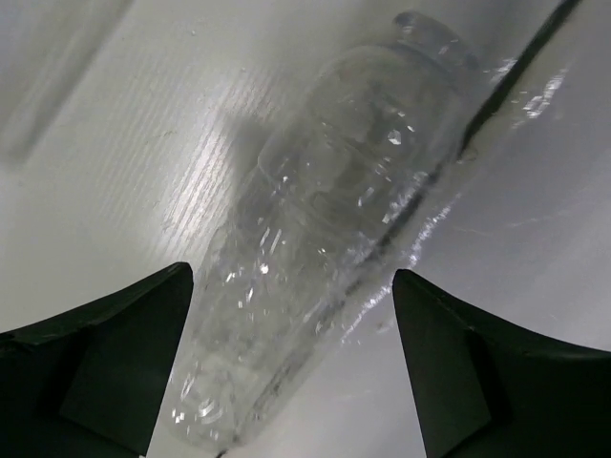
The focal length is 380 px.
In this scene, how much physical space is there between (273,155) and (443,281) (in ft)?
0.343

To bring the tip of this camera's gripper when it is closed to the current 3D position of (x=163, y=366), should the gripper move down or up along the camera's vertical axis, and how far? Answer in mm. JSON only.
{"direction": "down", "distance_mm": 28}

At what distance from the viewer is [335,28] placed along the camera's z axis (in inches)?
5.99

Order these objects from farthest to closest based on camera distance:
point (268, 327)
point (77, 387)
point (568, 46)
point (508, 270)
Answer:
1. point (268, 327)
2. point (508, 270)
3. point (568, 46)
4. point (77, 387)

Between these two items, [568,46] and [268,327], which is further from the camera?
[268,327]

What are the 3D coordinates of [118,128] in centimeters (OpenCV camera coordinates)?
(-8.5, -4.7, 16.9)

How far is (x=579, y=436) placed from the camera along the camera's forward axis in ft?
0.170

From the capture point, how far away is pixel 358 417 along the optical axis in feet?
0.724

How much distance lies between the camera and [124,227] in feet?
0.612

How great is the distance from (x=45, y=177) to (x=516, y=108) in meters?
0.218

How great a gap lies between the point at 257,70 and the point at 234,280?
102 mm

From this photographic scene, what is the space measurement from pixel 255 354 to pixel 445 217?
0.414 feet

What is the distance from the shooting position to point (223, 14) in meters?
0.152

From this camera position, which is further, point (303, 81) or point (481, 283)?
point (481, 283)

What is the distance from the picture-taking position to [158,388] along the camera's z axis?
0.119m

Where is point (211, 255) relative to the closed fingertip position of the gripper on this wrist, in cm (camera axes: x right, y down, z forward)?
(-4.2, -0.5, 4.1)

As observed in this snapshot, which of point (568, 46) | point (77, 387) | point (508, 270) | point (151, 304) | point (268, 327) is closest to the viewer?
point (77, 387)

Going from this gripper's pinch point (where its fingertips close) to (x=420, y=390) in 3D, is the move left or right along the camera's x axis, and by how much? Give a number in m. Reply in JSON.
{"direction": "right", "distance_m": 0.041}

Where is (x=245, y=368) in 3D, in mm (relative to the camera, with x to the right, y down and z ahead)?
(-34, 79, 215)

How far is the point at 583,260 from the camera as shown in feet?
0.590

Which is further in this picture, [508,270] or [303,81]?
[508,270]

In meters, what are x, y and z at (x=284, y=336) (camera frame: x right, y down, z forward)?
(-0.011, 0.057, 0.206)

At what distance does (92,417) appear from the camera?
8.3cm

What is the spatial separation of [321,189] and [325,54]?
0.189 ft

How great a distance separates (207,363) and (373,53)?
0.597 ft

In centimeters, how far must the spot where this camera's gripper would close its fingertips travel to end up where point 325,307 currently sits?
5.7

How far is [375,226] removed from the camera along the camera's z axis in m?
0.182
